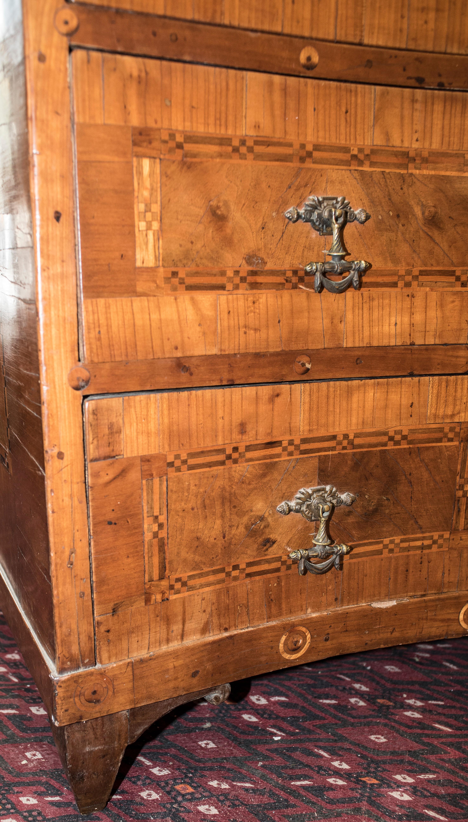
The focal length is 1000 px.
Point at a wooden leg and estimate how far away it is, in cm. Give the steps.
Pixel: (110, 745)
Opposite edges: (67, 775), (228, 685)
Size in pixels = √((228 - 67)² + (775 - 685)²) = 184 px
Physical size ≈ 15.8 cm
Depth = focal length · physical size / size in pixels = 1000 · 15.8 / 184 = 85.9 cm
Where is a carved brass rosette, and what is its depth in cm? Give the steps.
Pixel: (334, 226)
Opposite edges: (323, 197), (342, 291)
Size in pixels = √((342 - 323)² + (291 - 197)²) = 96 px
Physical size ≈ 8.1 cm
Depth = focal length · physical size / size in pixels = 1000 · 8.1 / 96 = 84.4 cm
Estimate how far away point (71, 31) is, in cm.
74.2
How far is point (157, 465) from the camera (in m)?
0.828
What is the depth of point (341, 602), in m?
0.924
